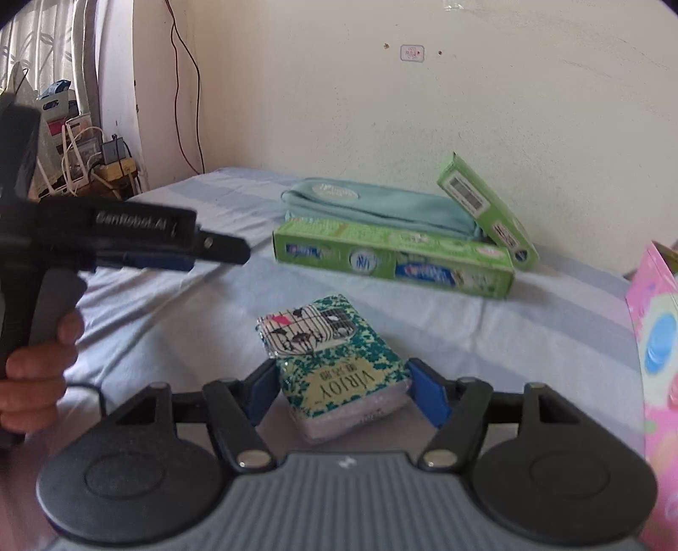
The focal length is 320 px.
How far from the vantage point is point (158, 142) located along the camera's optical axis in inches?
23.33

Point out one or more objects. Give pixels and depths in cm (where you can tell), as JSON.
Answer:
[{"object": "striped bedsheet", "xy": [169, 313], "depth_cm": 21.5}, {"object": "long green toothpaste box", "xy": [393, 258], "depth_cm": 23.9}, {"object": "pink patterned box", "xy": [656, 339]}, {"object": "teal pouch", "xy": [373, 203], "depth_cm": 32.3}, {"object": "green-patterned tissue pack", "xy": [339, 368], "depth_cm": 13.1}]

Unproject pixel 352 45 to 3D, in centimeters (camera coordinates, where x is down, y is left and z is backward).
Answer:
(-35.0, -1.2, -34.7)

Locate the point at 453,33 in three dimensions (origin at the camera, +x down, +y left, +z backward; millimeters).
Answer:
(-312, -130, -267)

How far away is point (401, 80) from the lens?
341 millimetres

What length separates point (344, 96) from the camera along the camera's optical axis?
1.314 feet

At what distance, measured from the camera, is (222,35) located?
1.481 feet

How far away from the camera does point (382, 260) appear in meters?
0.242

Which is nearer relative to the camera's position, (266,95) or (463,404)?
(463,404)

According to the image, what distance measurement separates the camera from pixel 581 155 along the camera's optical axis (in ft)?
0.841

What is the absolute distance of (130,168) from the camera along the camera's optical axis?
1.879ft

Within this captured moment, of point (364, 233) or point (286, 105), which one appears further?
point (286, 105)

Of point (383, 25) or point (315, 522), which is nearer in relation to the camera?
point (315, 522)

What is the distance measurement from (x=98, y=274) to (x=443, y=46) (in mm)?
474

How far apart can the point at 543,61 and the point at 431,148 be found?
0.633ft

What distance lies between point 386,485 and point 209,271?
25.5 centimetres

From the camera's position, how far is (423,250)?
23.3 centimetres

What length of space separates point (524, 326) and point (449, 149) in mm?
256
